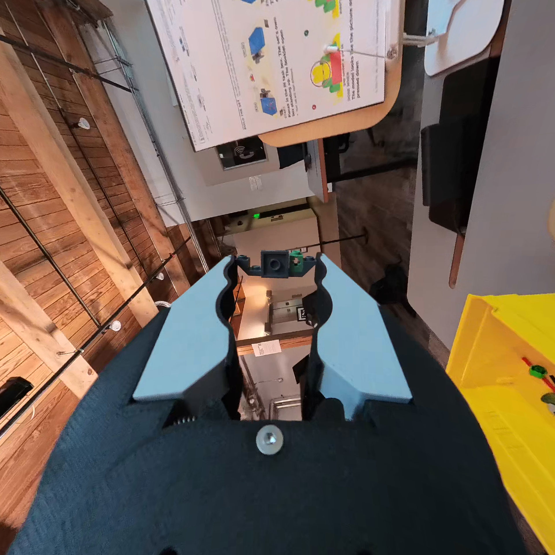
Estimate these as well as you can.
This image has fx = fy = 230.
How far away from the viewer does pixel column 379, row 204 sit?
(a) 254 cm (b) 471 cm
a
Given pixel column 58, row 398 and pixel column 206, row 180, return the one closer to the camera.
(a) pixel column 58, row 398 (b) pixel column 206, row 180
a
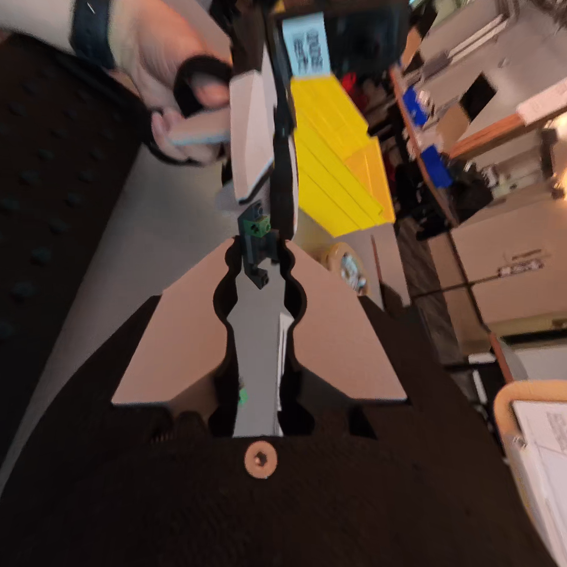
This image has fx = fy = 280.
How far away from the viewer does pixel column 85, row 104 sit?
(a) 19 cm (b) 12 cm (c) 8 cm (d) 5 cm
a
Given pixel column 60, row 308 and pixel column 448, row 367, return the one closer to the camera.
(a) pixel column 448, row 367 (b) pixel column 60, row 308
b
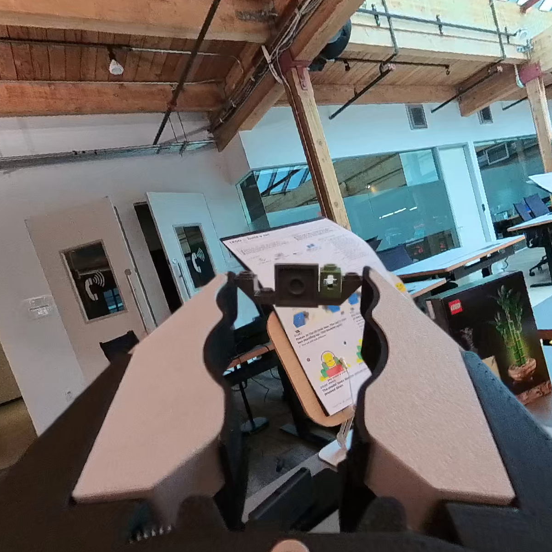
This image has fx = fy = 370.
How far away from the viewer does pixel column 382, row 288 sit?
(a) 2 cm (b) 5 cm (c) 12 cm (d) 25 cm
c
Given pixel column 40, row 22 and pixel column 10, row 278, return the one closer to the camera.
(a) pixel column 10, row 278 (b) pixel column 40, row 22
b
